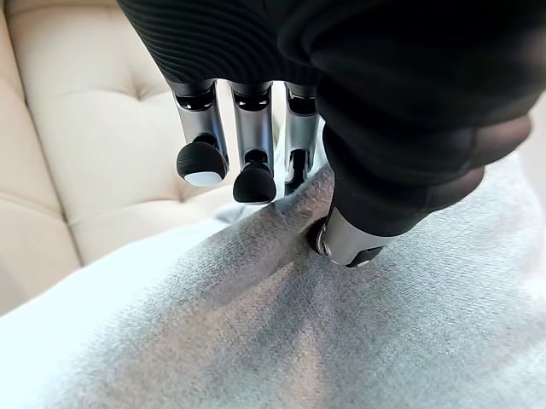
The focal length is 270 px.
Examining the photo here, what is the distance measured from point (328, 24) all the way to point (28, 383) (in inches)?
5.37

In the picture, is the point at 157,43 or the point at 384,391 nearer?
the point at 157,43

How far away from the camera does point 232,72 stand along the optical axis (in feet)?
0.290

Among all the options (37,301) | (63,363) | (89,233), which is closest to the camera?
(63,363)

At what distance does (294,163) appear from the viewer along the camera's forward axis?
132mm

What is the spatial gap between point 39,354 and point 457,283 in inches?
6.35

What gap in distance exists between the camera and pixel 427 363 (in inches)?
4.56

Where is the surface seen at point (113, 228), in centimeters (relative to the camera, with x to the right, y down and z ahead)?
(-24.2, 1.4, 39.1)

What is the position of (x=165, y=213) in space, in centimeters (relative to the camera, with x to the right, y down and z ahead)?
(-18.1, -0.9, 42.5)

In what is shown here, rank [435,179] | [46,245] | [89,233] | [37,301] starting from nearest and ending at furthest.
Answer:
[435,179] → [37,301] → [46,245] → [89,233]

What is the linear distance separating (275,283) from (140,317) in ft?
0.171

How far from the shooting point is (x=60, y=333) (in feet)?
0.305

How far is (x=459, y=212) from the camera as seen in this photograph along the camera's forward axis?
0.401ft

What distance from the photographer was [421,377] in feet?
0.383

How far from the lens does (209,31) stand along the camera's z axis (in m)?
0.071

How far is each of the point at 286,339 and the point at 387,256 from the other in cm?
5.4

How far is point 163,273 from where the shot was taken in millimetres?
105

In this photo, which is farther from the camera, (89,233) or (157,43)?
(89,233)

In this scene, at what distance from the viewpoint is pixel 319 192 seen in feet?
0.350

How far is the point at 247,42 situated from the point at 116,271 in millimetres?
97

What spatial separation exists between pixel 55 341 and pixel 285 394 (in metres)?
0.086

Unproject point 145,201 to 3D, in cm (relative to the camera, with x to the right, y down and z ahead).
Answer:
(-21.0, -2.8, 41.8)

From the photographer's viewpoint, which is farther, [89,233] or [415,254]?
[89,233]
